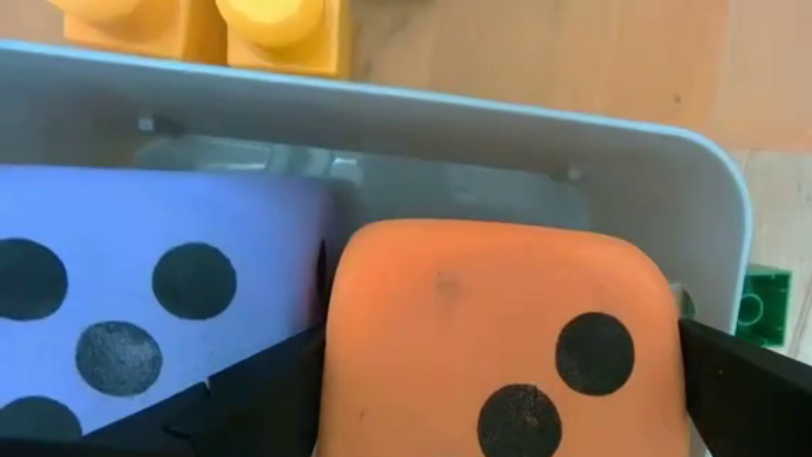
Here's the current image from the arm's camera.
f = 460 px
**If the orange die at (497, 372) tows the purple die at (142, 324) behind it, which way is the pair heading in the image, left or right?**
Right.

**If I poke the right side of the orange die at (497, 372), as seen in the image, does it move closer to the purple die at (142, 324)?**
Yes.

